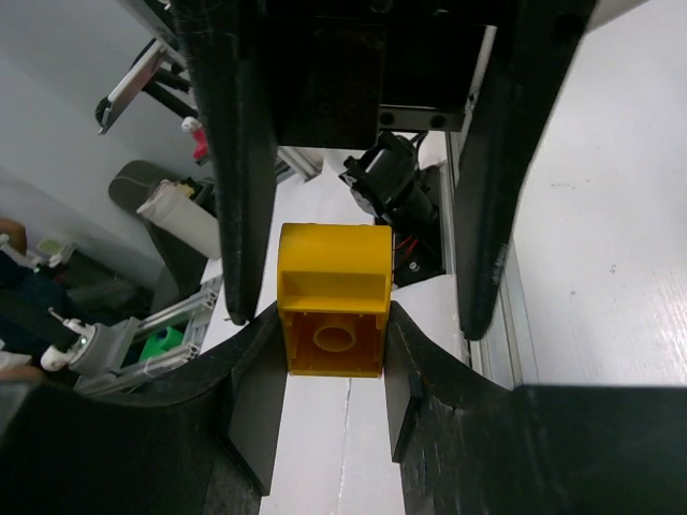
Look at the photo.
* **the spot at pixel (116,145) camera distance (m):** 2.629
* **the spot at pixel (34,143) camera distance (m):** 2.364
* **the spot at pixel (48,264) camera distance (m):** 2.425
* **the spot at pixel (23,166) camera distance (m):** 2.345
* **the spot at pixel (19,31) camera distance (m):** 2.176
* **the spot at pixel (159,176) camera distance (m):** 2.743
